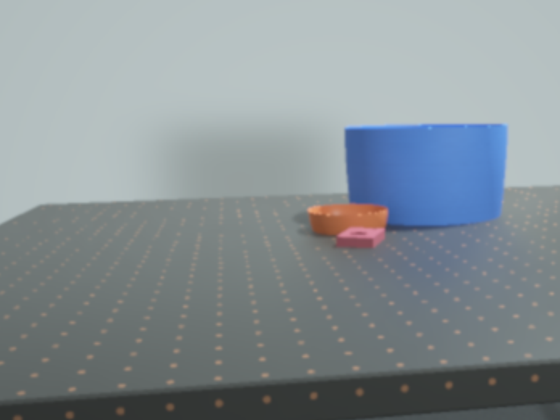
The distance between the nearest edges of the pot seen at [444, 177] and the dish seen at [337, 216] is 0.01 metres.
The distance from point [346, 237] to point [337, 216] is 0.08 metres.
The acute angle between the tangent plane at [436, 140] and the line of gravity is 1°.
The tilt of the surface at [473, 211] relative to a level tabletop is 84°.
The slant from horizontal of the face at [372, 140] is 89°.
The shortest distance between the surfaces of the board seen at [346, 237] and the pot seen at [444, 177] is 0.11 metres.
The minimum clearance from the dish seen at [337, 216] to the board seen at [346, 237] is 0.01 metres.
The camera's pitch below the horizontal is 8°.
